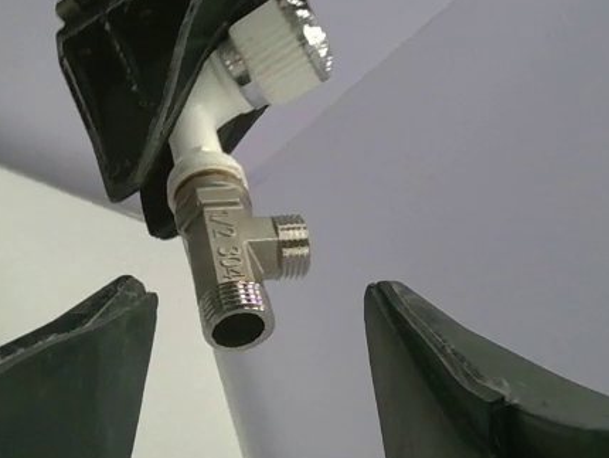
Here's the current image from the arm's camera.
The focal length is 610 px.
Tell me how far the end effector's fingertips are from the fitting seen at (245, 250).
The gap is 3cm.
